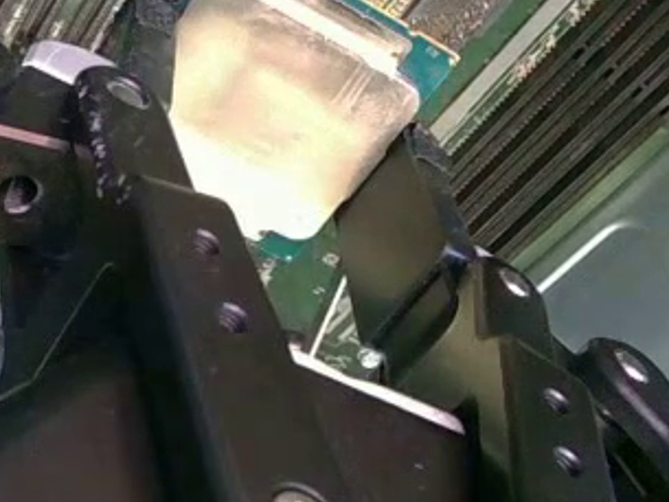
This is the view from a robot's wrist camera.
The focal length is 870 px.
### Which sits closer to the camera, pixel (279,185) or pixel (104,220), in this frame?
Pixel (104,220).

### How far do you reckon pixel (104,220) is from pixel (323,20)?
2.4 inches.

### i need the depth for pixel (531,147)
9.3 inches.

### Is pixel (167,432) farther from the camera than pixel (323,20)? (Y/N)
N.

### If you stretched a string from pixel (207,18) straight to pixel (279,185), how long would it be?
1.3 inches.

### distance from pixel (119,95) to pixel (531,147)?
6.0 inches.

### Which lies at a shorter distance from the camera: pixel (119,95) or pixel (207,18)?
Pixel (119,95).

